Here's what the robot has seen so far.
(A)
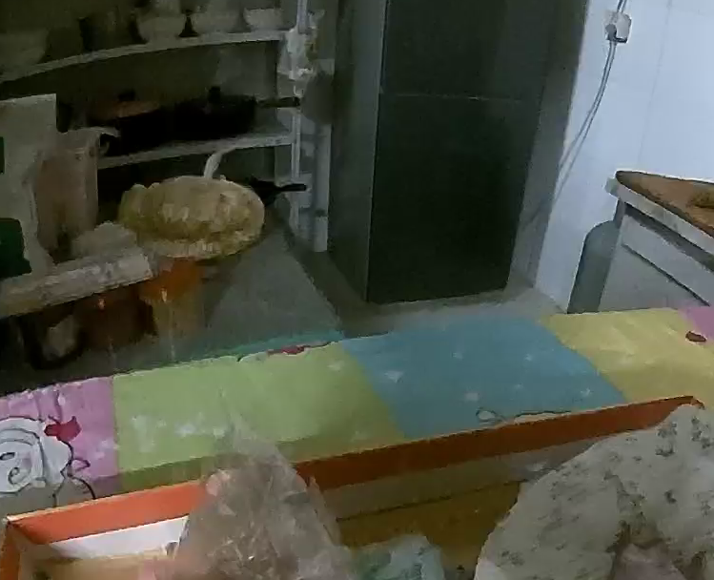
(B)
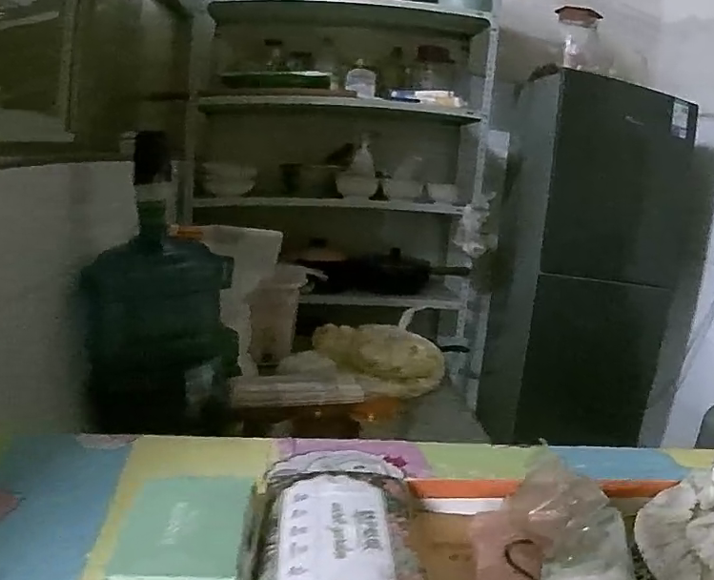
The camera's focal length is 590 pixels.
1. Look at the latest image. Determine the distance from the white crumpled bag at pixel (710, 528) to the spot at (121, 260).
97 centimeters
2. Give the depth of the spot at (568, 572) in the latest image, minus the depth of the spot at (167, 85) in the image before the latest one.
-151 centimeters
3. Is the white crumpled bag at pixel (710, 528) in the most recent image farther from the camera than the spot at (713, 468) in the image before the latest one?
yes
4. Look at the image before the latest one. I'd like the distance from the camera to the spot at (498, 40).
169 centimeters
